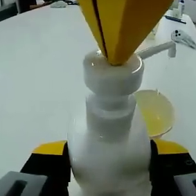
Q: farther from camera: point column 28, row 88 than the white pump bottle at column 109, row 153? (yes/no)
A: Yes.
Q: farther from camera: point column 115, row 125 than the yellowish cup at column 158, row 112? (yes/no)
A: No.
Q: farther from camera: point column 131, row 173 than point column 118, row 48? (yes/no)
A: Yes.
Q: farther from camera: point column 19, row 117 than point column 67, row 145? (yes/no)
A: Yes.
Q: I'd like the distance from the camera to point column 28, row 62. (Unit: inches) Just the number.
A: 15.4
